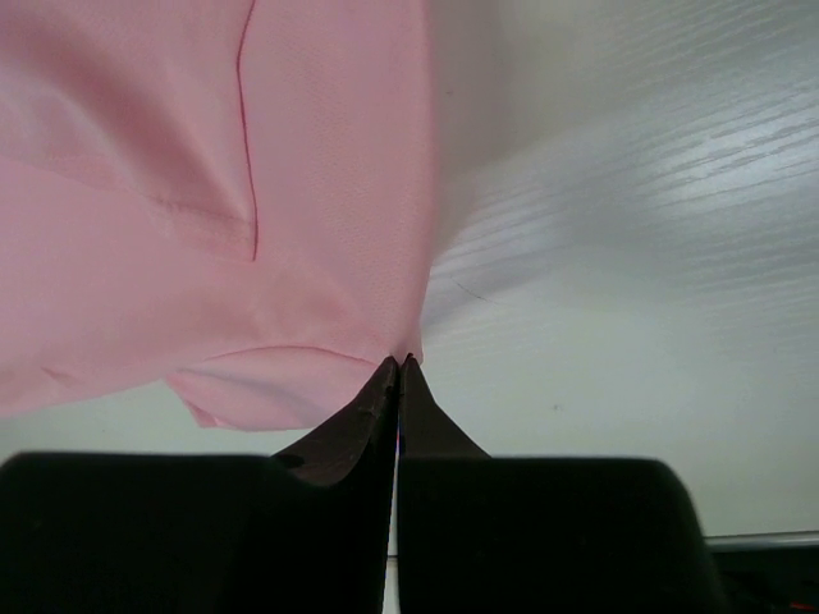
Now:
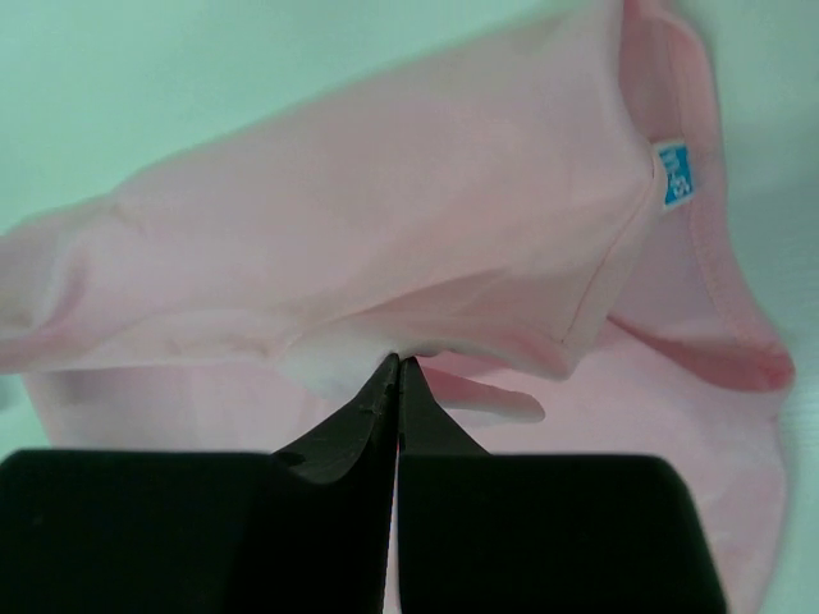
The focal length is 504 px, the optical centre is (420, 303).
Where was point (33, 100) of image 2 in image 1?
out of view
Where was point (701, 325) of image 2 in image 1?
out of view
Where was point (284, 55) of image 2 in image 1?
out of view
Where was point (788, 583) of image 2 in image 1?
[526, 192]
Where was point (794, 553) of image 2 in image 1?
[525, 150]
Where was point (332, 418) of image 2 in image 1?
on the gripper
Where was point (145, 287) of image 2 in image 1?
out of view
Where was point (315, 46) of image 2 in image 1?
out of view
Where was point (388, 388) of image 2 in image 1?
on the gripper
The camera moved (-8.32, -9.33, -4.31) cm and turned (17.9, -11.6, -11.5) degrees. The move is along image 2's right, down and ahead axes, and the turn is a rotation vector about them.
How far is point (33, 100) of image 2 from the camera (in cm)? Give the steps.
In image 1: out of view, so can't triangulate
Depth ≈ 36.2 cm
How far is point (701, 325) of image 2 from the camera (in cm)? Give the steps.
In image 1: out of view, so can't triangulate
Depth ≈ 20.4 cm
